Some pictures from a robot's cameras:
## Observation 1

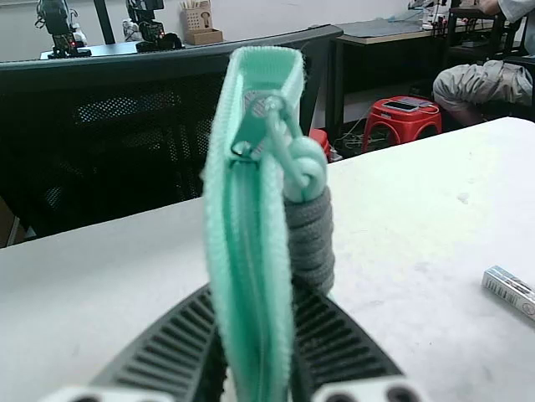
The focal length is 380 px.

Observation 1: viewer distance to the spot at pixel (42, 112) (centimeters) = 43.9
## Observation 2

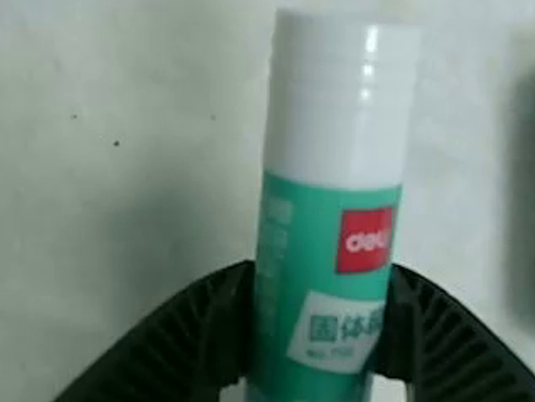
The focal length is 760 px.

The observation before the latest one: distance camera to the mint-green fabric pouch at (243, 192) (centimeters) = 10.5
